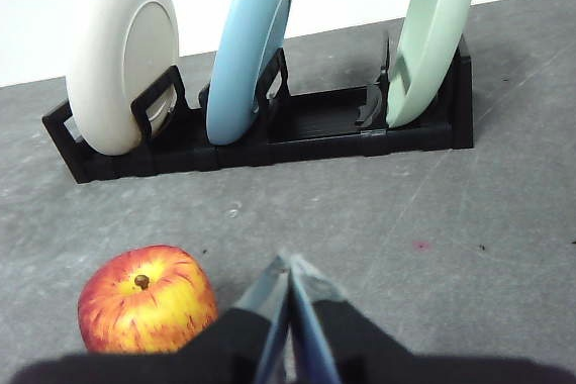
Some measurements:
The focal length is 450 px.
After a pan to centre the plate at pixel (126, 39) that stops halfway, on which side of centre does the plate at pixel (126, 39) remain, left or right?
left
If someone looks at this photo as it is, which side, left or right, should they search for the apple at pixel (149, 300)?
left
